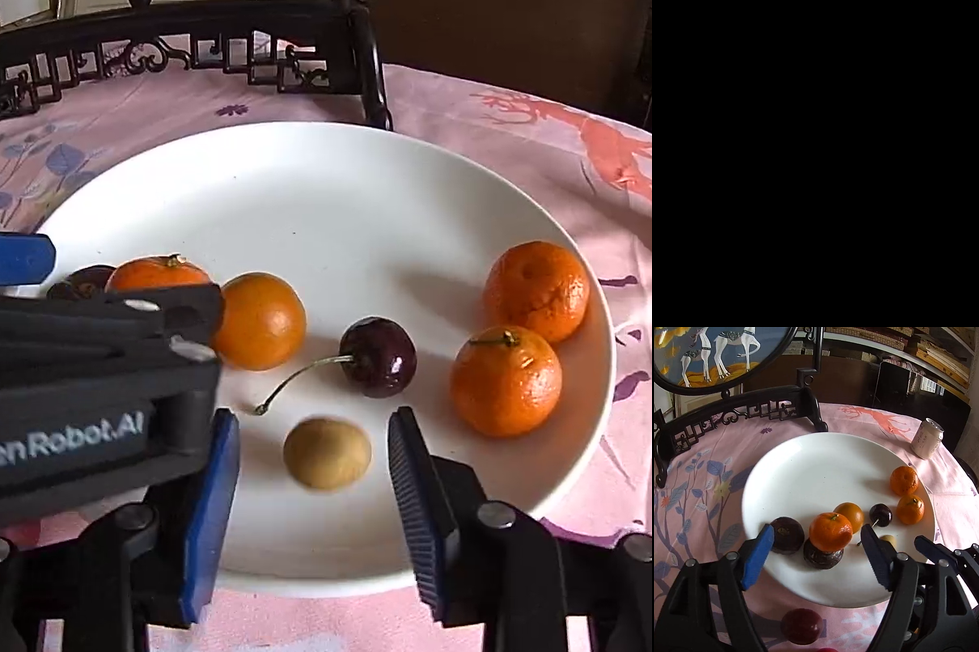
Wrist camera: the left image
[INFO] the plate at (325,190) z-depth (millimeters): 280
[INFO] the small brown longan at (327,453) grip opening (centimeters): 2.9
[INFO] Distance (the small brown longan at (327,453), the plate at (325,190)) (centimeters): 17.1
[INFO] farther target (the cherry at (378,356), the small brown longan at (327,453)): cherry
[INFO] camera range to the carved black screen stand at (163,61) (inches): 14.4
